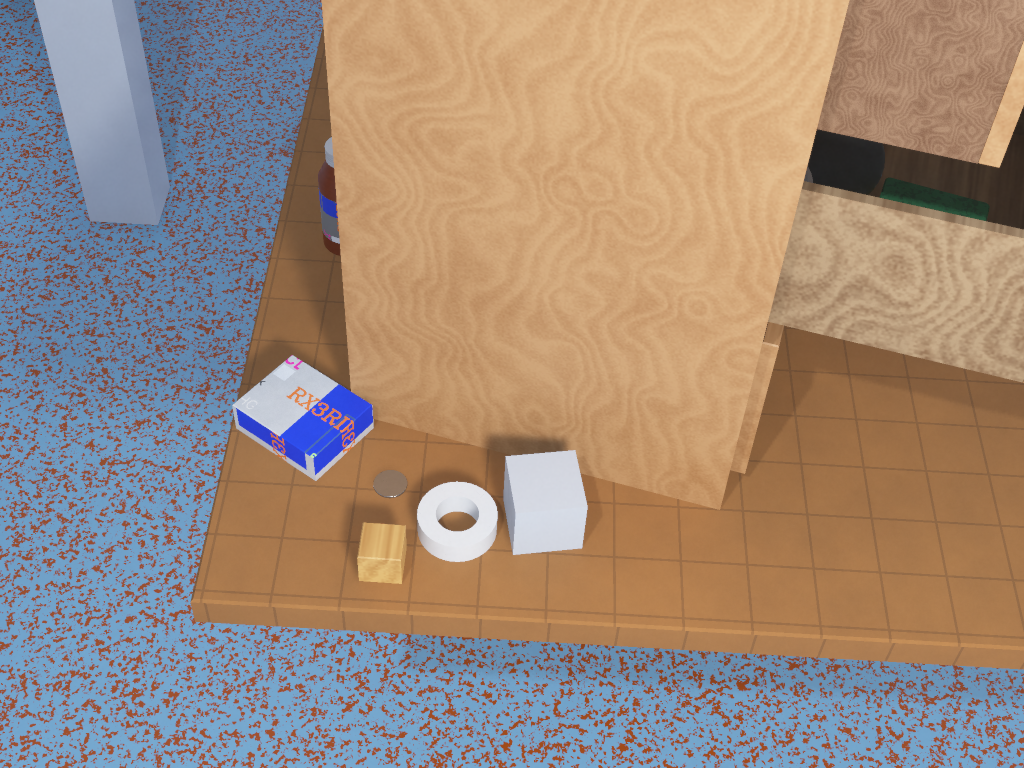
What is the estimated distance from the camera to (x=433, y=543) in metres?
1.01

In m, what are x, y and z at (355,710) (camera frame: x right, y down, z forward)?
(-0.210, 0.437, 1.861)

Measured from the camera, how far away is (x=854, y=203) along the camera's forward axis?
84.8 cm

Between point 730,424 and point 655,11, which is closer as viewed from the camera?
point 655,11

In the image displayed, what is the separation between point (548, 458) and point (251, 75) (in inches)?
76.87

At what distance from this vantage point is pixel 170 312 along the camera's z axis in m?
2.33

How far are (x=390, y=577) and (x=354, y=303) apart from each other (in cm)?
20.0

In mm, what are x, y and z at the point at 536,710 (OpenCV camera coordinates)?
(33, 440, 1872)

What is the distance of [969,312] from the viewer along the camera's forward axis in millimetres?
883

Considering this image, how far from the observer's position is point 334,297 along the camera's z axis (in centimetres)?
119.1

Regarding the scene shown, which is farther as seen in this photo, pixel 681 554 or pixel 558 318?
pixel 681 554

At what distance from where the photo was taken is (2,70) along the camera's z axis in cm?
275.0

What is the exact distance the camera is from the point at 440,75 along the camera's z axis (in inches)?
32.92

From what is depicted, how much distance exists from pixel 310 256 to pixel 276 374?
169 mm

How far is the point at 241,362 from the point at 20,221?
539 mm

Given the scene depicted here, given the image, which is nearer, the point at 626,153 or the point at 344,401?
the point at 626,153

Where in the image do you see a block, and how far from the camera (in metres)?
(382, 553), 0.983 metres

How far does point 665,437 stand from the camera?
1.02m
